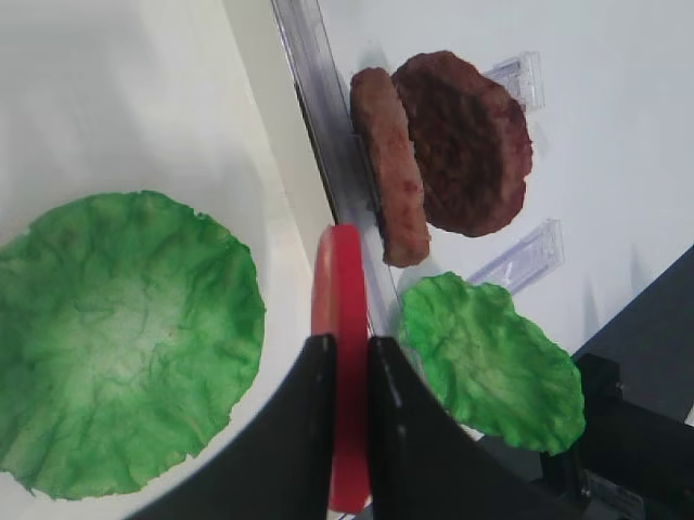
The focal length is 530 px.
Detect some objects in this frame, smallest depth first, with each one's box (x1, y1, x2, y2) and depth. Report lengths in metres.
brown meat patty: [351, 68, 430, 268], 0.200 m
green lettuce leaf: [0, 192, 265, 499], 0.207 m
brown meat patty: [393, 51, 532, 236], 0.230 m
green lettuce leaf: [400, 273, 584, 454], 0.297 m
clear plastic holder: [485, 52, 544, 113], 0.356 m
clear plastic holder: [467, 219, 564, 295], 0.398 m

